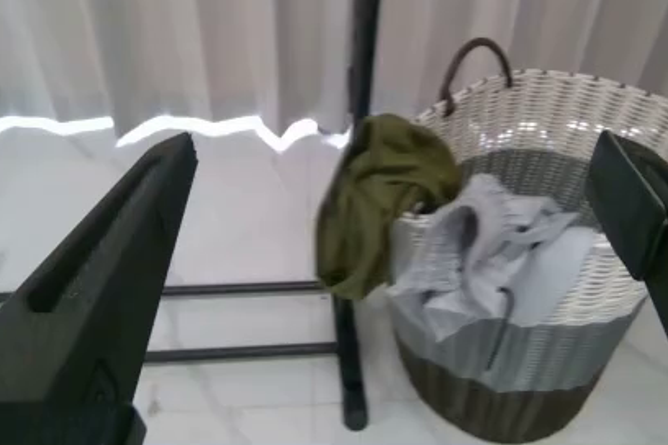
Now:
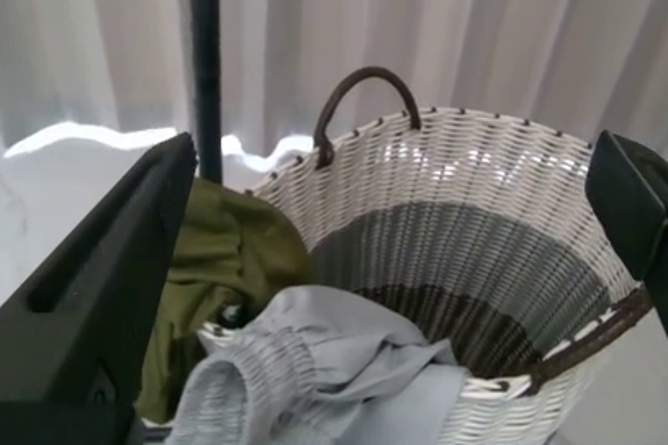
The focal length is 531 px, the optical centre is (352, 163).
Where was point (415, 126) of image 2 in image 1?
[508, 85]
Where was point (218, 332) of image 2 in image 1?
[416, 217]
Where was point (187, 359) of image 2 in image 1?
[389, 239]
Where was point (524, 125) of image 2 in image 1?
[594, 80]
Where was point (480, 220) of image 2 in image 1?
[557, 162]
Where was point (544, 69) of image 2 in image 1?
[585, 46]
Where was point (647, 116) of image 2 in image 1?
out of view
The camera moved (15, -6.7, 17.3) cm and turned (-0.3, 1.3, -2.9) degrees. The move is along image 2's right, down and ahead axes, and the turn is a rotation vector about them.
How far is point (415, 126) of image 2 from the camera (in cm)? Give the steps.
Same point in image 1: (508, 85)
Lens distortion: small
With the camera's turn undone = (508, 85) rotated by (0.3, -1.3, 2.9) degrees = (499, 90)
Shift in x = 499 − 415 = 84 px
Pixels from centre = 499 − 352 = 147 px
Depth = (focal length × move right − pixels from centre × move ahead) / shift = (531 × 15 − 147 × 17.3) / 84 = (7965 − 2543.1) / 84 = 5421.9 / 84 = 64.5 cm
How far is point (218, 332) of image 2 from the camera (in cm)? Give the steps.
Same point in image 1: (416, 217)
Lens distortion: small
With the camera's turn undone = (416, 217) rotated by (0.3, -1.3, 2.9) degrees = (401, 217)
Shift in x = 401 − 218 = 183 px
Pixels from centre = 401 − 352 = 49 px
Depth = (focal length × move right − pixels from centre × move ahead) / shift = (531 × 15 − 49 × 17.3) / 183 = (7965 − 847.7) / 183 = 7117.3 / 183 = 38.9 cm
